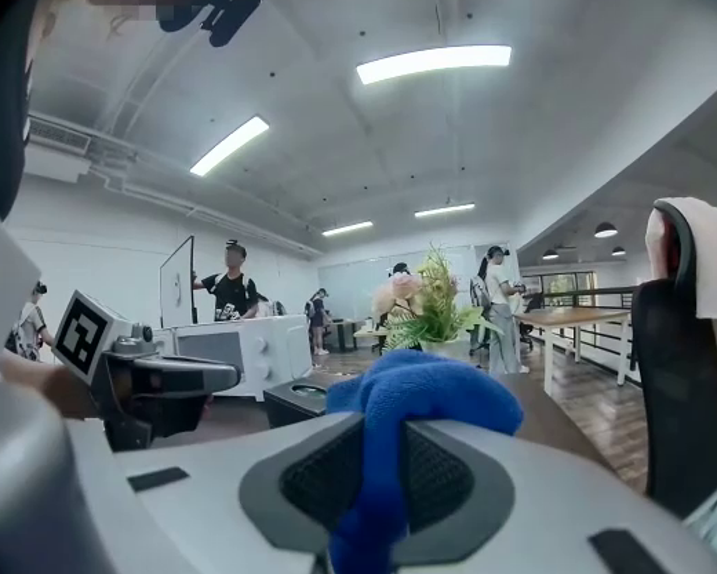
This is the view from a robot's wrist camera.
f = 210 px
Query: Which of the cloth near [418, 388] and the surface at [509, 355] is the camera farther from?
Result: The surface at [509, 355], by depth.
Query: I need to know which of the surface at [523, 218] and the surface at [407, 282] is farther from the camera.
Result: It would be the surface at [523, 218].
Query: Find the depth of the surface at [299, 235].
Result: Somewhere near 17.3 ft.
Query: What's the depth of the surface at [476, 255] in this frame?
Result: The camera is 15.0 ft from the surface at [476, 255].
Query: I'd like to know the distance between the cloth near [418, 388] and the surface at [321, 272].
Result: Around 18.5 ft, point to point.
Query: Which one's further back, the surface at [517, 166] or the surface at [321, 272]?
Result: the surface at [321, 272]
